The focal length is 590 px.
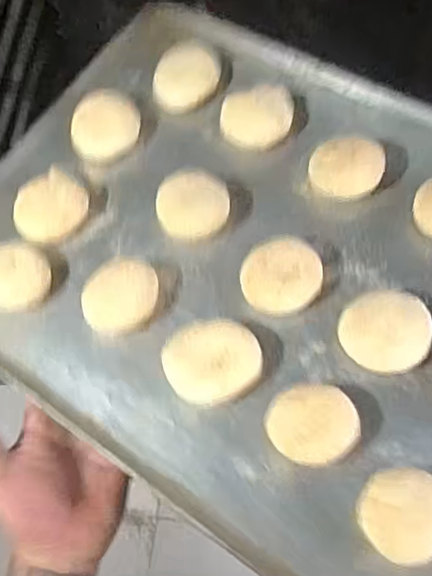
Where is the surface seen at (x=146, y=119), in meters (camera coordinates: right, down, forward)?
(-0.058, -0.136, 0.497)

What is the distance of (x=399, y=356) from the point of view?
1.257ft

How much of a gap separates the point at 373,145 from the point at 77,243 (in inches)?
8.86

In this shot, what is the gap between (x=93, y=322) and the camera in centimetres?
41.4

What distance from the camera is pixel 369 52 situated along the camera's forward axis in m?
0.723

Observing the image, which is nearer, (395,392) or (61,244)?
(395,392)

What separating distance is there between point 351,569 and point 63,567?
191 millimetres

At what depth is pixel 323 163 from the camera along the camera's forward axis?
44.4cm

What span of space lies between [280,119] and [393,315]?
179 millimetres

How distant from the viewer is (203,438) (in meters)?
0.376

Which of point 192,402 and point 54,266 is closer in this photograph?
point 192,402

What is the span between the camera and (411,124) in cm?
46.8

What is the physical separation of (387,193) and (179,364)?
0.631ft

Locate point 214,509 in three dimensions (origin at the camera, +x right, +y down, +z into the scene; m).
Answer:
(-0.001, 0.134, 0.350)

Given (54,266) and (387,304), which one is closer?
(387,304)

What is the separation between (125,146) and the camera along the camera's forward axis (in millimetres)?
483

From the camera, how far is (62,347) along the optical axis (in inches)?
16.26

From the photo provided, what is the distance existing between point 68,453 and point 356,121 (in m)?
0.330

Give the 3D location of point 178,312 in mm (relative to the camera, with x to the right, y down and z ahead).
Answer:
(-27, 17, 422)

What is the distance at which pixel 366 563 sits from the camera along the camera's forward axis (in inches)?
12.76

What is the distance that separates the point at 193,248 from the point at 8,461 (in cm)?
20.1
